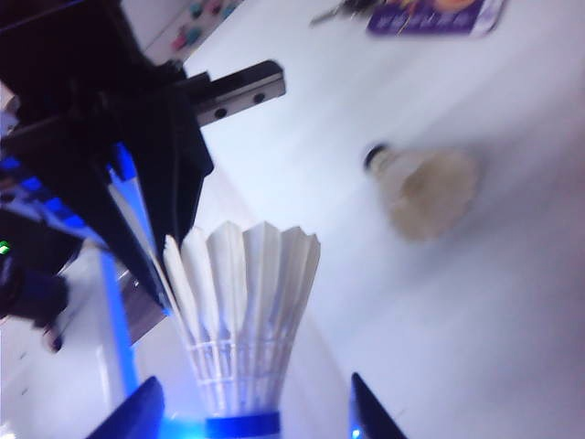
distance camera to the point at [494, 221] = 0.268 metres
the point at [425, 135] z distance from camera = 0.317 metres
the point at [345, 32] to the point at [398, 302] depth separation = 0.122 metres
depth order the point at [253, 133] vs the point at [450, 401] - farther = the point at [253, 133]
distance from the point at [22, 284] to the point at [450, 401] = 0.476 metres
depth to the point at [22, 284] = 0.486 metres
